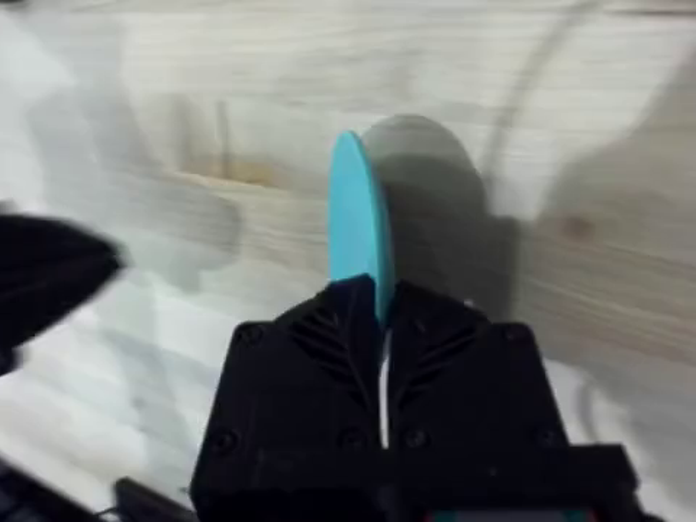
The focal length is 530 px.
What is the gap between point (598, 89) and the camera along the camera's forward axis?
0.203m

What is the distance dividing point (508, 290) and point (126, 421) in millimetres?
359

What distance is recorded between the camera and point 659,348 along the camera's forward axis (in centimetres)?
22.2

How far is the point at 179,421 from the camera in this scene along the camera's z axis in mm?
423

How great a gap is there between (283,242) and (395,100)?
108 millimetres

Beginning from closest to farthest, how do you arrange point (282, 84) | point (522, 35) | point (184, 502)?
point (522, 35)
point (282, 84)
point (184, 502)

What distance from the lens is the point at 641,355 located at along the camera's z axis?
8.94 inches

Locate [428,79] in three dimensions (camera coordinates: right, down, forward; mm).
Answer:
(36, -83, 237)

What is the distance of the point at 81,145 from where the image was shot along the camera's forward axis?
0.382m

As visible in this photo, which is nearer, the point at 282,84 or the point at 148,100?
the point at 282,84

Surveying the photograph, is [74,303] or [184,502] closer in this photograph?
[74,303]

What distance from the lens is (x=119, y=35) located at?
0.330 meters

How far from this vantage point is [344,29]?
0.824 feet

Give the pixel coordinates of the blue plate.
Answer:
[351,196]

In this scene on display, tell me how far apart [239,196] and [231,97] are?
56 millimetres

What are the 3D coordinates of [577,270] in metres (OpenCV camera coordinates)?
(0.102, 0.004, 0.229)

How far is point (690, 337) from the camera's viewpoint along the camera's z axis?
21.4cm

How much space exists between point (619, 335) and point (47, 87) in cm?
39.7
